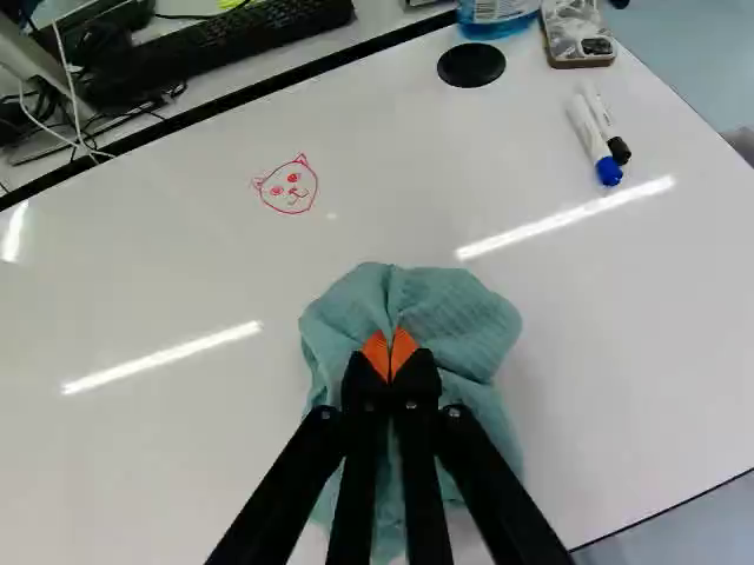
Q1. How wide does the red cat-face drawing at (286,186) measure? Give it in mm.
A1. Something like 70 mm.

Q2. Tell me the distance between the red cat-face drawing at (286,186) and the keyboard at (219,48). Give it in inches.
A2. About 11.3 in.

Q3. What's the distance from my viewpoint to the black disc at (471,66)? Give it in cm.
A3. Roughly 37.4 cm from the viewpoint.

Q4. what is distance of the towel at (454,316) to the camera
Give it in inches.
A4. It's 7.5 in away.

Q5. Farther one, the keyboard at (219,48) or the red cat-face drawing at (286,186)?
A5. It's the keyboard.

